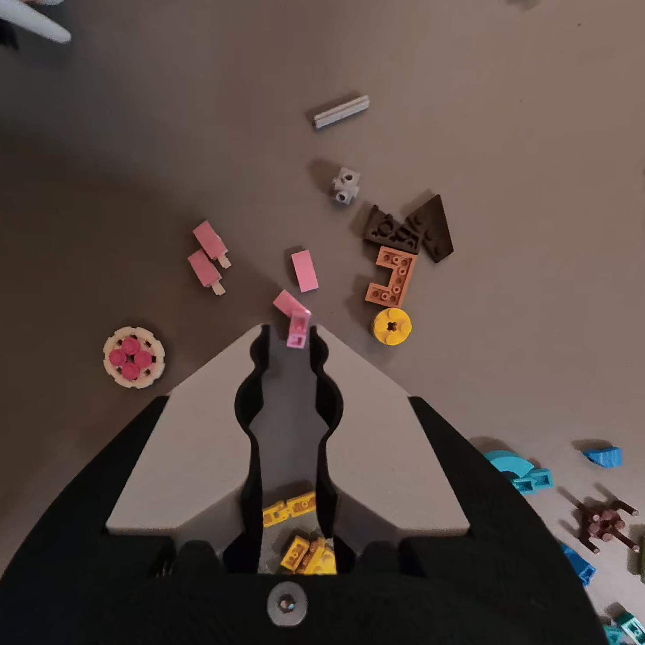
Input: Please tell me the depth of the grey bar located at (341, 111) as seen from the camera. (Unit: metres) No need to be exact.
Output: 0.16 m
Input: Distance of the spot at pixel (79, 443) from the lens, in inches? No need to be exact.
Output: 6 in
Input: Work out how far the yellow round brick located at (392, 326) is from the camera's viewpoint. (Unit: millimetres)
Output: 161 mm
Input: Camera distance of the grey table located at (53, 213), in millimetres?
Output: 156 mm
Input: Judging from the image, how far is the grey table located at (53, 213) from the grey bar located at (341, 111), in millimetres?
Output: 135 mm
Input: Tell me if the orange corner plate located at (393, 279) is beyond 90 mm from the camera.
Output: Yep
